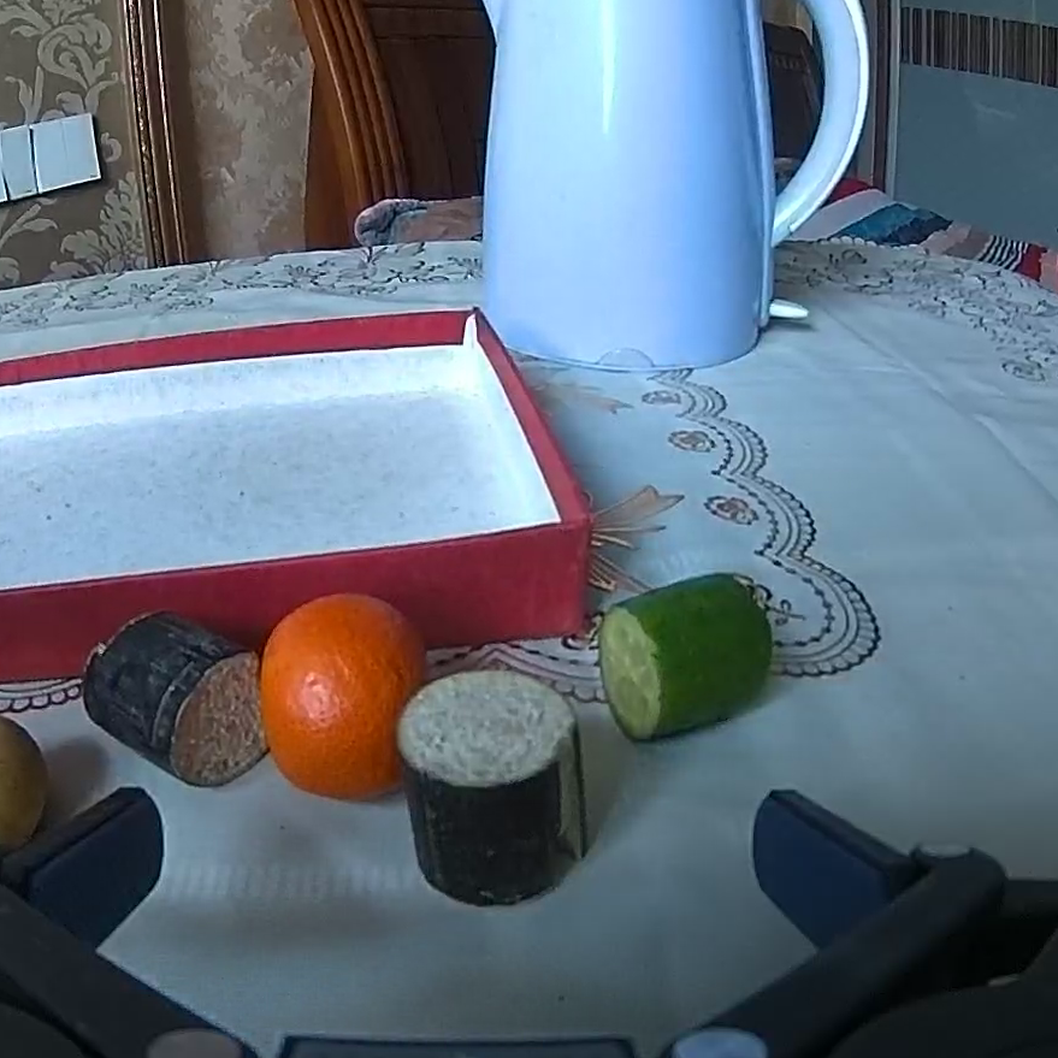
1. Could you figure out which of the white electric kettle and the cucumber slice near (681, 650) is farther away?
the white electric kettle
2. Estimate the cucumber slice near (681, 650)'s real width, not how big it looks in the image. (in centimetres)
4.1 centimetres
